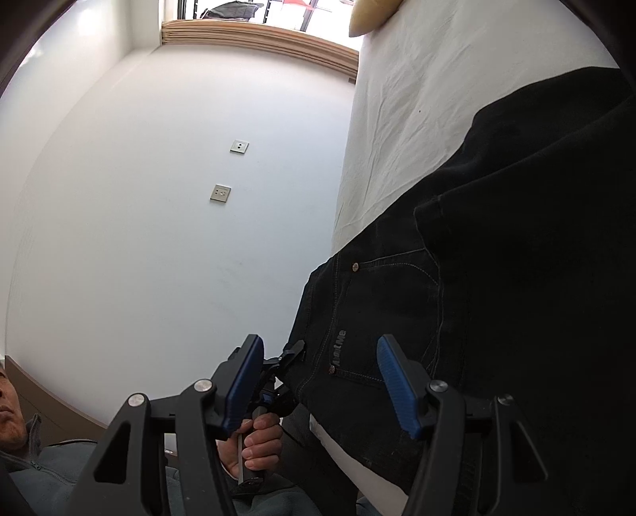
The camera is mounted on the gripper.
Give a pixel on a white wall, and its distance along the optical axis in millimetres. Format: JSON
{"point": [159, 238], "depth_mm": 1013}

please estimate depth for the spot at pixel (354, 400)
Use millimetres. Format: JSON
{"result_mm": 207}

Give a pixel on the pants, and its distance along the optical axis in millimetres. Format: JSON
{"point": [497, 278], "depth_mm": 109}

